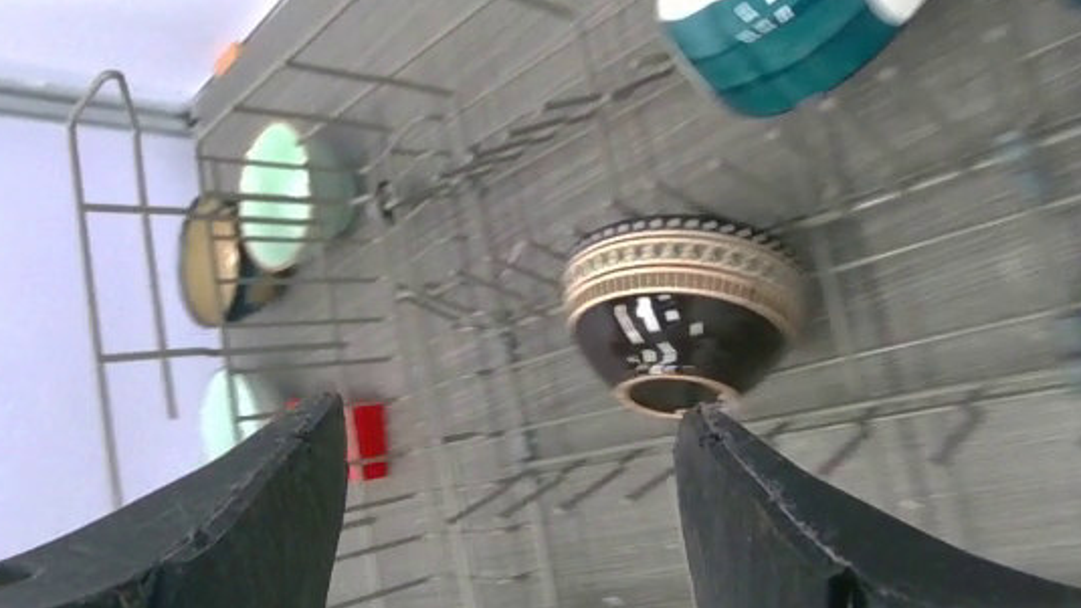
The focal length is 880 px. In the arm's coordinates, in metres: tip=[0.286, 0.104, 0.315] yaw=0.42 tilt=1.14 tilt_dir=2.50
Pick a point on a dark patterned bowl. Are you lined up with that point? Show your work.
Dark patterned bowl: at (683, 281)
Where the gripper would land if lowered straight down: (1049, 375)
Offset right in the picture ≈ -0.101 m
Offset up in the picture ≈ 0.039 m
Picture right, in the arm's axes = (cos(yaw), sin(yaw)) = (cos(0.42), sin(0.42)) = (0.913, 0.408)
Picture up, in the arm's axes = (-sin(yaw), cos(yaw)) = (-0.408, 0.913)
Move = offset right * picture right + offset up * picture up = -0.101 * (0.913, 0.408) + 0.039 * (-0.408, 0.913) = (-0.108, -0.006) m
Goal = tip + move = (0.286, 0.104) + (-0.108, -0.006) = (0.178, 0.098) m
Length of the move = sqrt((-0.108)^2 + (-0.006)^2) = 0.108 m
Lined up (within 0.02 m)? 0.108 >= 0.02, so no
